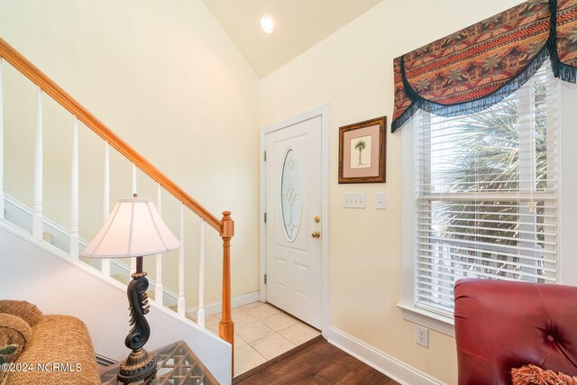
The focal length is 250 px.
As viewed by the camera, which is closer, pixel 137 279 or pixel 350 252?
pixel 137 279

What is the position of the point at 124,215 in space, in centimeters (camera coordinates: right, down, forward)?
(-70, 10, 107)

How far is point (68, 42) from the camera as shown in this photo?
2012mm

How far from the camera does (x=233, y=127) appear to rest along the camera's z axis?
9.40ft

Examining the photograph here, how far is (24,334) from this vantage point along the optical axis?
87cm

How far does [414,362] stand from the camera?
1.64 m

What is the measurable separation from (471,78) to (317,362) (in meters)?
2.16

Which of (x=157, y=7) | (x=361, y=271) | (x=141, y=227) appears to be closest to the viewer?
(x=141, y=227)

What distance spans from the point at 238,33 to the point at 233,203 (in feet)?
6.14

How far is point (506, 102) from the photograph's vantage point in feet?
4.46

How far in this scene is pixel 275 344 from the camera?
2.12 m

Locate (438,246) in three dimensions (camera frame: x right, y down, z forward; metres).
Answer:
(0.97, 0.35, 1.61)

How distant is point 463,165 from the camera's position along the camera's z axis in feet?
4.95

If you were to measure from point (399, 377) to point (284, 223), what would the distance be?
5.25 ft

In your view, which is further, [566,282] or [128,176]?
[128,176]

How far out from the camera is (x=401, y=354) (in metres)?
1.71

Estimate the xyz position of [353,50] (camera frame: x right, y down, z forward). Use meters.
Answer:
(0.53, -1.16, 2.04)

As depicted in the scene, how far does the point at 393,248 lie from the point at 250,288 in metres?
1.86

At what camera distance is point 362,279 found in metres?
1.96

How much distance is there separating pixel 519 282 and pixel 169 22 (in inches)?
128

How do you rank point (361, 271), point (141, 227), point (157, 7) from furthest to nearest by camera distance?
point (157, 7), point (361, 271), point (141, 227)

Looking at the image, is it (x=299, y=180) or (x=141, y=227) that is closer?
(x=141, y=227)

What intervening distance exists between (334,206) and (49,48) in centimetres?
261
